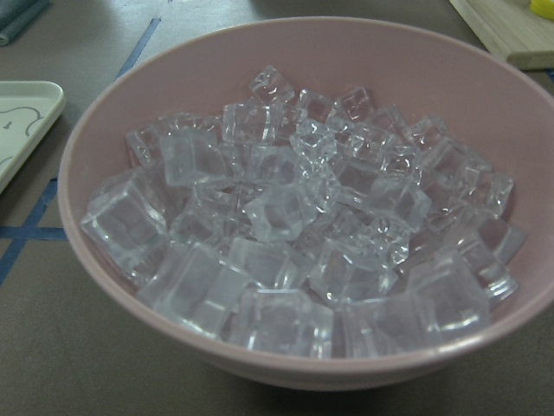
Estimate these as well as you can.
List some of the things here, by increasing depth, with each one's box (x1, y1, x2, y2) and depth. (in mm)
1. clear ice cube: [229, 289, 333, 359], 131 mm
2. clear ice cube: [137, 243, 251, 338], 136 mm
3. clear ice cube: [408, 246, 491, 344], 137 mm
4. clear ice cube: [81, 180, 169, 287], 151 mm
5. clear ice cube: [308, 239, 396, 304], 154 mm
6. clear ice cube: [229, 237, 299, 289], 155 mm
7. clear ice cube: [160, 128, 229, 186], 194 mm
8. pink bowl: [59, 17, 554, 391], 198 mm
9. clear ice cube: [222, 99, 274, 144], 219 mm
10. clear ice cube: [298, 88, 334, 123], 236 mm
11. clear ice cube: [248, 65, 295, 105], 236 mm
12. clear ice cube: [336, 87, 375, 122], 237 mm
13. white tray: [0, 81, 65, 192], 345 mm
14. wooden cutting board: [449, 0, 554, 69], 376 mm

